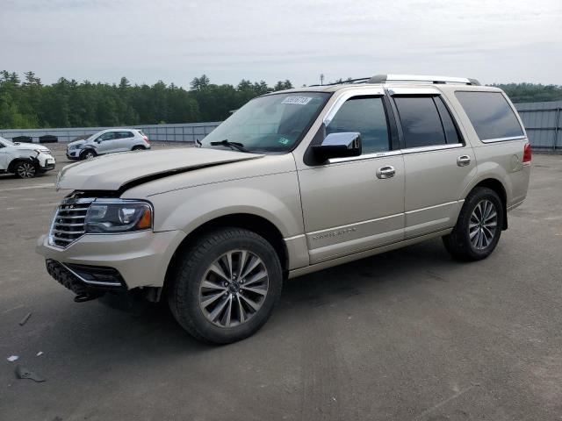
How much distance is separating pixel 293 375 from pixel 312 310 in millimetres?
1069

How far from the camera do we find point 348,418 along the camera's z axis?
2607mm

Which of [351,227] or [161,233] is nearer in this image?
[161,233]

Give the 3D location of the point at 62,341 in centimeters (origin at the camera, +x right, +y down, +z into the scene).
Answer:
(-167, 100, 366)

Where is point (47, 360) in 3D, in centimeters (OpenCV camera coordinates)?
(-164, 106, 337)

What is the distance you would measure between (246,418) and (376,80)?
322 cm

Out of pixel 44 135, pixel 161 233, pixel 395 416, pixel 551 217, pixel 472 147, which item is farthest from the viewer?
pixel 44 135

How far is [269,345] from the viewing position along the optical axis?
11.4 feet

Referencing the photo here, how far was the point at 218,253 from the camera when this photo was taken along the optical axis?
3.30m

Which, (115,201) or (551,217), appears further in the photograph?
(551,217)

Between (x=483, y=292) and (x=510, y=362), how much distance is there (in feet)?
4.38

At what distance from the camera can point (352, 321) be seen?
12.7ft

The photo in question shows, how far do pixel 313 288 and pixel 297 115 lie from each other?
1.69 m

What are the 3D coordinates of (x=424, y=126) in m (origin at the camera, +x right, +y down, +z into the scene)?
(1.39, -0.81, 4.64)

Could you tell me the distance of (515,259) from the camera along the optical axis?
213 inches

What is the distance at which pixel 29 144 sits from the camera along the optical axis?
1641cm

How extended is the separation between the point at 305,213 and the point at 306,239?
208 mm

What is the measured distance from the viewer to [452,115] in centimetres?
490

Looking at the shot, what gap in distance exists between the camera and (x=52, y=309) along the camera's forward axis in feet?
14.1

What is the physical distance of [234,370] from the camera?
3.15m

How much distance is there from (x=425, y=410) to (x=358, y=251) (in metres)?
1.67

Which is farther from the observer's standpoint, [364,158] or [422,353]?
[364,158]

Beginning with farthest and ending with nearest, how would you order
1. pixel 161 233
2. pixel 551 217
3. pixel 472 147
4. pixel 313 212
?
pixel 551 217, pixel 472 147, pixel 313 212, pixel 161 233
